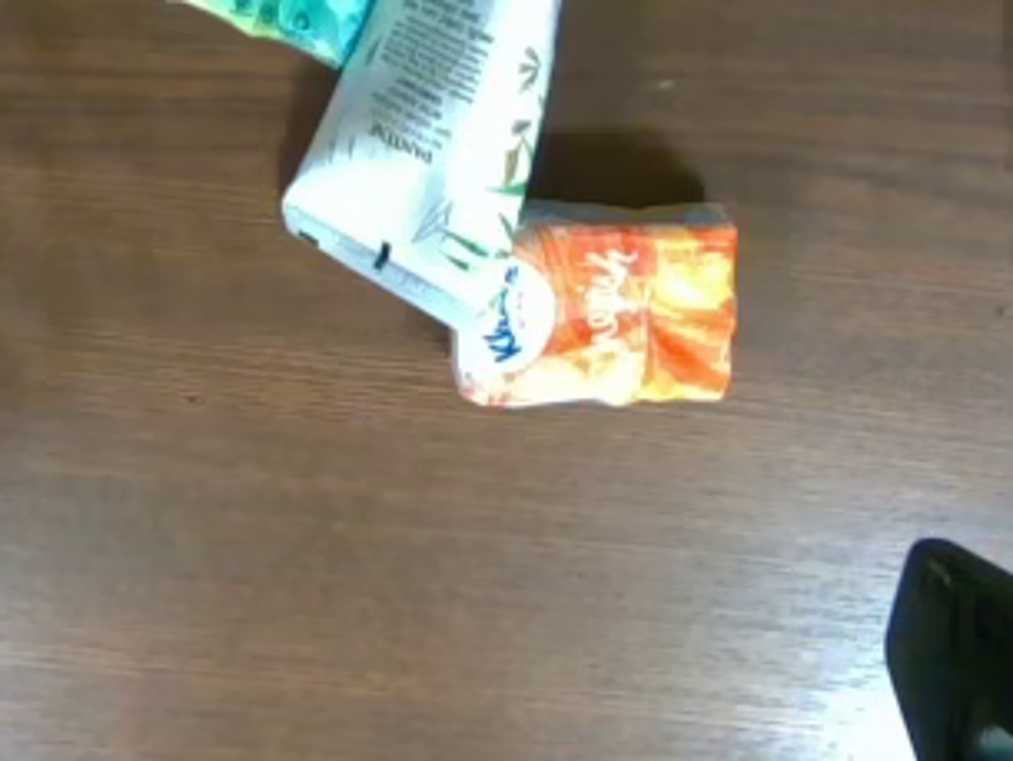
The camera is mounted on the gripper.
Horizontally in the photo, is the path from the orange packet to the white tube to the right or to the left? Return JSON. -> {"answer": "left"}
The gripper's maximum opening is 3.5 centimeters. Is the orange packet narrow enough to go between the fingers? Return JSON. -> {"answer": false}
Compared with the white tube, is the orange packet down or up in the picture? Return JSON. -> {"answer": "down"}
